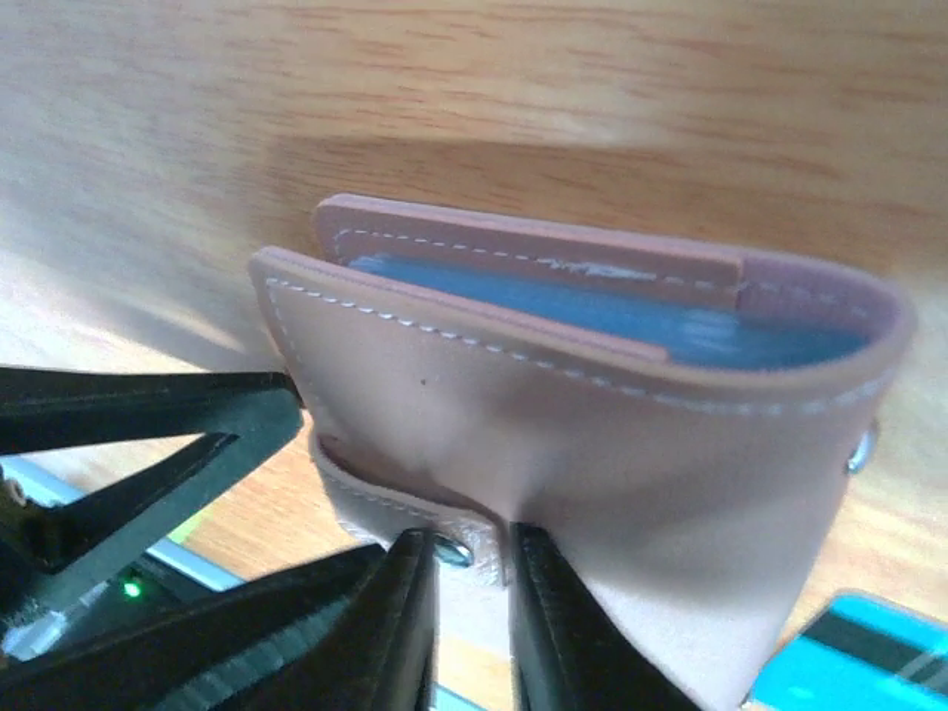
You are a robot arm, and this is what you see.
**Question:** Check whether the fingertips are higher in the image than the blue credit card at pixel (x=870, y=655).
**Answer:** Yes.

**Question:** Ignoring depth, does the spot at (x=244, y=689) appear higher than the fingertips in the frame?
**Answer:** No.

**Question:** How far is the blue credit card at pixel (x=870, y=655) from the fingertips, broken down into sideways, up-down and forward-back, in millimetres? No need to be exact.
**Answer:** Along the gripper's own axes, the blue credit card at pixel (x=870, y=655) is offset from the fingertips by 67 mm to the right, 17 mm down and 5 mm back.

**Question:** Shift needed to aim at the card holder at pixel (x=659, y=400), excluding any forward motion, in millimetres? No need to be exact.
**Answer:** To line the gripper up with the card holder at pixel (x=659, y=400), it should move 19 mm to the right and 42 mm up.

